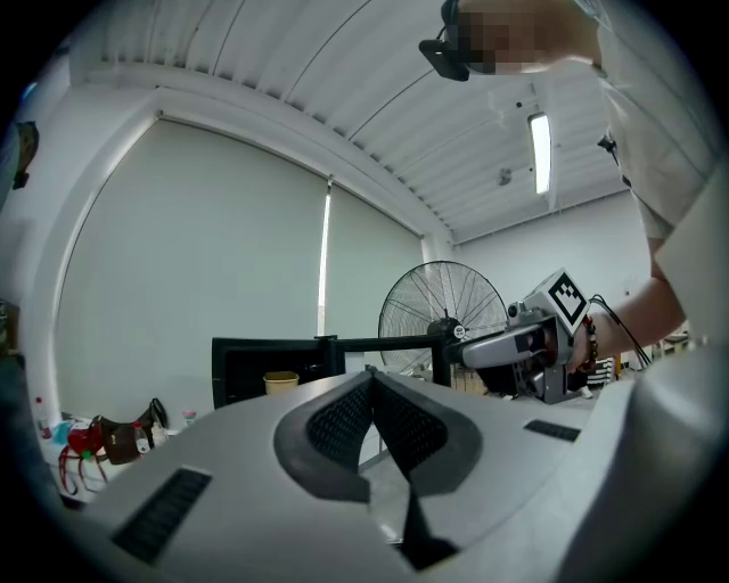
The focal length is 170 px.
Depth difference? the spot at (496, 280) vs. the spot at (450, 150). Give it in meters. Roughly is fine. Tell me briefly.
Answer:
By about 1.2 m.
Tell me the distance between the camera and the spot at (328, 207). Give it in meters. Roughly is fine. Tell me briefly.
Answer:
Estimated at 1.5 m.
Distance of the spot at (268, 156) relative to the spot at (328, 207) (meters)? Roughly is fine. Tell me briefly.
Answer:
Around 0.7 m, point to point.
